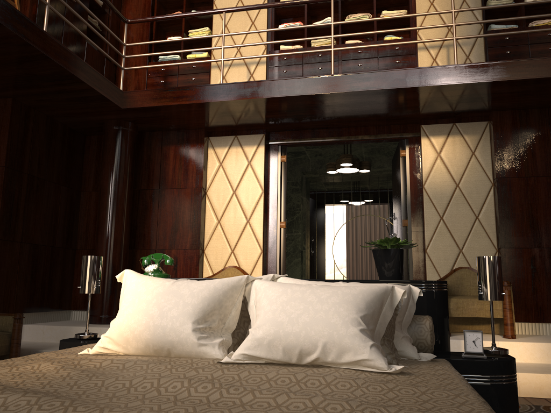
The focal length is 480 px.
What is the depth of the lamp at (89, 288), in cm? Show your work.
Edges: (92, 255), (86, 339)
True size ≈ 40.7 cm
Size in pixels = √((92 − 86)² + (339 − 255)²) = 84 px
Depth = focal length × true size ÷ size in pixels = 480 × 40.7 ÷ 84 = 232.6 cm
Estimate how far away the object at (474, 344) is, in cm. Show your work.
Edges: (474, 330), (474, 358)
True size ≈ 10.6 cm
Size in pixels = 358 − 330 = 28 px
Depth = focal length × true size ÷ size in pixels = 480 × 10.6 ÷ 28 = 181.7 cm
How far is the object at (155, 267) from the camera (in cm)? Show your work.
Edges: (140, 263), (174, 263)
True size ≈ 17.9 cm
Size in pixels = 174 − 140 = 34 px
Depth = focal length × true size ÷ size in pixels = 480 × 17.9 ÷ 34 = 252.7 cm
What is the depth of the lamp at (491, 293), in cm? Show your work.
Edges: (488, 255), (495, 354)
True size ≈ 40.7 cm
Size in pixels = √((495 − 488)² + (354 − 255)²) = 99 px
Depth = focal length × true size ÷ size in pixels = 480 × 40.7 ÷ 99 = 197.3 cm
